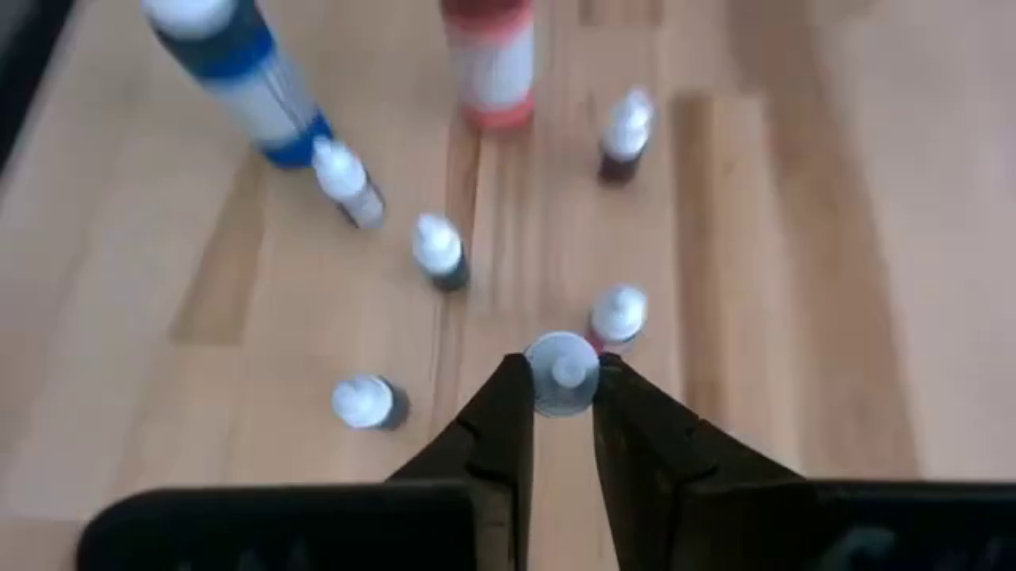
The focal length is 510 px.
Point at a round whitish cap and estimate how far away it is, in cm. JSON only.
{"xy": [361, 395], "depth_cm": 16.3}
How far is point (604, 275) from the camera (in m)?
0.218
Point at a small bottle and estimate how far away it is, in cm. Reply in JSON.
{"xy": [343, 180], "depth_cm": 19.5}
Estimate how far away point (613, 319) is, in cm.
17.1
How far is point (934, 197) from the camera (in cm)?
22.3
